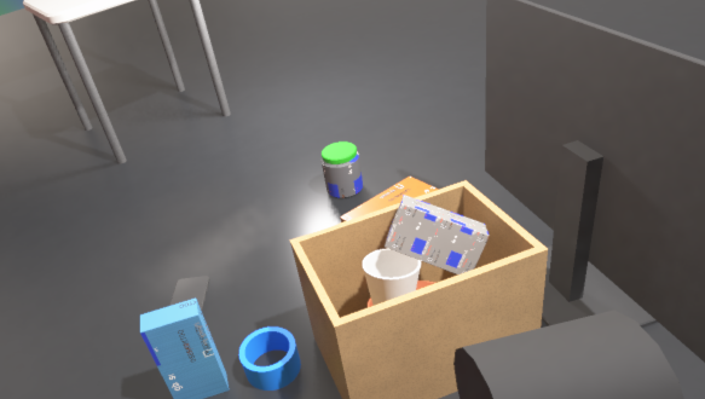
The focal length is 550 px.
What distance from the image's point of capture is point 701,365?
2.748ft

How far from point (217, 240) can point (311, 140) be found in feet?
1.548

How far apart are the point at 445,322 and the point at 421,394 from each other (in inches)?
5.46

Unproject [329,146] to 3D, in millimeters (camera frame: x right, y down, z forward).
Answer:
(-57, -124, 1308)

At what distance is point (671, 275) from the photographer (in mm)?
750

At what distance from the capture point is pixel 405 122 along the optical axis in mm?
1594

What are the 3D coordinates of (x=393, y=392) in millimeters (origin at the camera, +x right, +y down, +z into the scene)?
(57, 275, 788)

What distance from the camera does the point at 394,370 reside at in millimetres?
764

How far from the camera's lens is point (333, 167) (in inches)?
49.83

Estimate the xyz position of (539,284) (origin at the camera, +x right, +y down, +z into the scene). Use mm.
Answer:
(254, 117, 784)

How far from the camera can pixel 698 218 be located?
0.684 meters

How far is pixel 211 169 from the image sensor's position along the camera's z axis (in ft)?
5.007

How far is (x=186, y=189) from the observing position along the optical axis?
4.773ft

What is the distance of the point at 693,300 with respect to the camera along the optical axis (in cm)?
72.7

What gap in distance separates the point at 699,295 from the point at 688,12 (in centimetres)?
157.4

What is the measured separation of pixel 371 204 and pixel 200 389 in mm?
522

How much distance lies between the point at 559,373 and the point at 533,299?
0.471m
